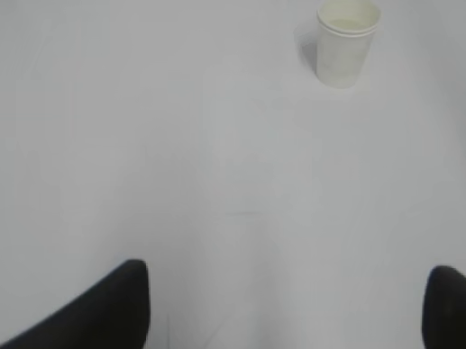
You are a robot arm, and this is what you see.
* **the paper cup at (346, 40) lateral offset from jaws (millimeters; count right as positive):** 61
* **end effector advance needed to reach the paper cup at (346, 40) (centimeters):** 37
